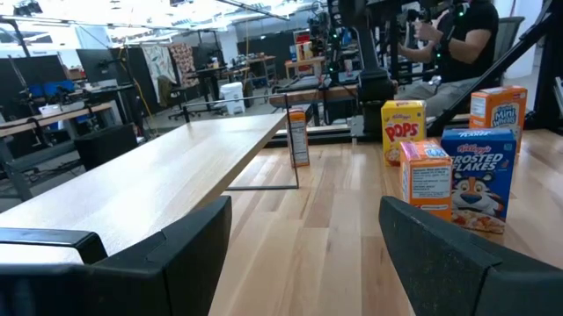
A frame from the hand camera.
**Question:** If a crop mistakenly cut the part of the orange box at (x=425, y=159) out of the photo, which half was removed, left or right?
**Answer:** right

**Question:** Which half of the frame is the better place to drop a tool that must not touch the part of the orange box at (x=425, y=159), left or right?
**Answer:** left

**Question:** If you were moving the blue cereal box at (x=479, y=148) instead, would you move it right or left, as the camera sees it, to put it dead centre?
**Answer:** left

